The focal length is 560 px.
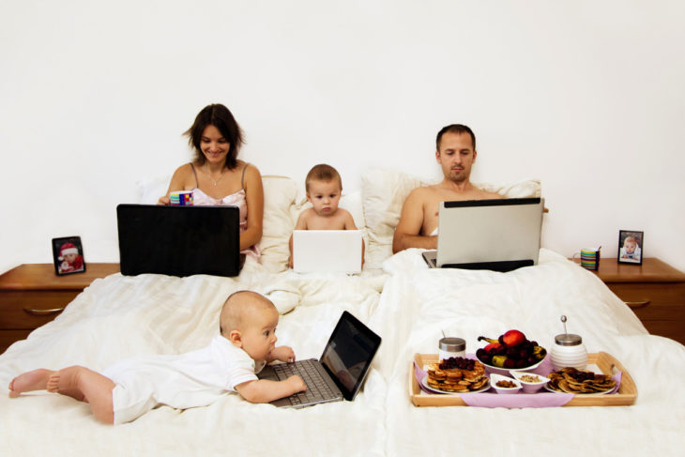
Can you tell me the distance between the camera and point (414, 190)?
254 centimetres

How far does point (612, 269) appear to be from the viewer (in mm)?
2539

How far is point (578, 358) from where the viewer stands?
117 cm

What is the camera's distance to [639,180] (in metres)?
2.78

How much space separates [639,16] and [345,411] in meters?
2.53

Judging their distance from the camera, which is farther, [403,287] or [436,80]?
[436,80]

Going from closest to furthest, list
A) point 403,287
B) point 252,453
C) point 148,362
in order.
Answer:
point 252,453
point 148,362
point 403,287

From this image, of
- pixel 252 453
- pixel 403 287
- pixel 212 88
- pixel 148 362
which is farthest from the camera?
pixel 212 88

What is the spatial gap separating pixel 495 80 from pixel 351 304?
1.52 m

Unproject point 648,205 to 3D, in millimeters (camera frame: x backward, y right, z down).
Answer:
(-2787, 1527, -112)

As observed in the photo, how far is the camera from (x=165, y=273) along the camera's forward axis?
2172 mm

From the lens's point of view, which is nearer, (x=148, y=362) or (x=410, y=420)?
(x=410, y=420)

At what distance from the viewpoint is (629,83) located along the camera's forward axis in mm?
2727

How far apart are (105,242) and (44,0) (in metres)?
1.17

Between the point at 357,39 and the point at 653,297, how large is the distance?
5.85 feet

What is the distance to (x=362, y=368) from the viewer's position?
3.97 feet

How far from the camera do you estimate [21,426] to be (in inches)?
40.4

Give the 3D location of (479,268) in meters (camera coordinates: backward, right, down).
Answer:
(-1.91, 0.47, 0.14)

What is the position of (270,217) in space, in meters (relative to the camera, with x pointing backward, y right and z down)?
(-2.54, -0.33, -0.05)

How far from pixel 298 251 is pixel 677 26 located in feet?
6.99

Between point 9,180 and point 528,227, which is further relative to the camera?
point 9,180

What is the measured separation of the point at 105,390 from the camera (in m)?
1.10

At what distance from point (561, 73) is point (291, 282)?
176cm
